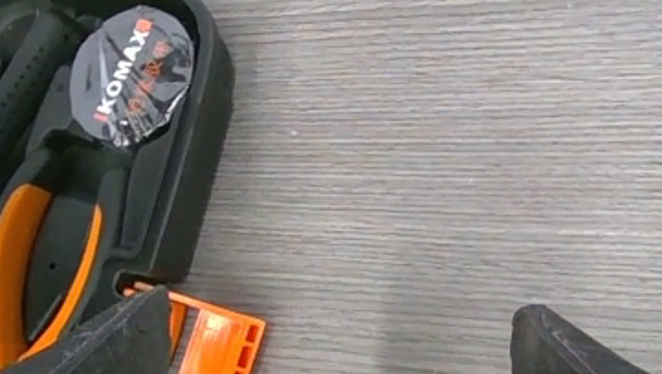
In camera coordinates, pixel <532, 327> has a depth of 0.132 m.
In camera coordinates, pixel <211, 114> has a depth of 0.289 m.
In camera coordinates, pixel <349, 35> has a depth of 0.303 m.
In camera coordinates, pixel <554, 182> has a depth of 0.260 m.
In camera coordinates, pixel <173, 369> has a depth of 0.279 m.
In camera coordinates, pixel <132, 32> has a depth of 0.302 m.
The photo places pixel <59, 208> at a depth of 0.301 m.
